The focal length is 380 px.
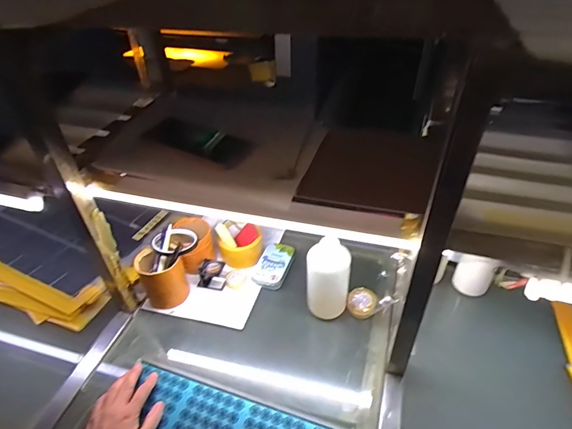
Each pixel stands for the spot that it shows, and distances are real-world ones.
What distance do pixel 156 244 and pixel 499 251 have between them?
1.945 ft

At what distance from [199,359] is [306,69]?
115.1 centimetres

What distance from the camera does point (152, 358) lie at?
0.692m

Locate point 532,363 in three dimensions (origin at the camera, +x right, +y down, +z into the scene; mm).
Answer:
(496, 300, 749)

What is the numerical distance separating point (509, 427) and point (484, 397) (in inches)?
2.64

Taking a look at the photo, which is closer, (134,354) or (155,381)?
(155,381)

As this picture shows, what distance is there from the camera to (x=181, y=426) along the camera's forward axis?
1.904 ft

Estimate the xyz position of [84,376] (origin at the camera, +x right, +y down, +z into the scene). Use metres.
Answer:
(-0.345, 0.278, 0.653)

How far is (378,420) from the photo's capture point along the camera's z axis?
1.866ft

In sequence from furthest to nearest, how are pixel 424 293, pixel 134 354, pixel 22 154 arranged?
pixel 134 354, pixel 22 154, pixel 424 293

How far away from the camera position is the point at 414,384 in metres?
0.806

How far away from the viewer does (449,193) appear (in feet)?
1.264

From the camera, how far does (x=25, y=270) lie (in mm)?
882

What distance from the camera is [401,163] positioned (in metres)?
0.710

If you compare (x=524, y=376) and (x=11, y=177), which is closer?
(x=11, y=177)

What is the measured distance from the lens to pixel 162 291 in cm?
74.0

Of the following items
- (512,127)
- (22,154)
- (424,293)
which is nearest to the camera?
(424,293)

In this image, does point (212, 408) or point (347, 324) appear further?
point (347, 324)

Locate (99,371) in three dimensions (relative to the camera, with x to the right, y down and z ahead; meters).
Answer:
(-0.321, 0.271, 0.657)

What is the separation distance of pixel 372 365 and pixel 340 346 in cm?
12.6

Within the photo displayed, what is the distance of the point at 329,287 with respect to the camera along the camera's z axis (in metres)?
0.653

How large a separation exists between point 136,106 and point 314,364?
0.618 metres

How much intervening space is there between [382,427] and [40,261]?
2.610ft
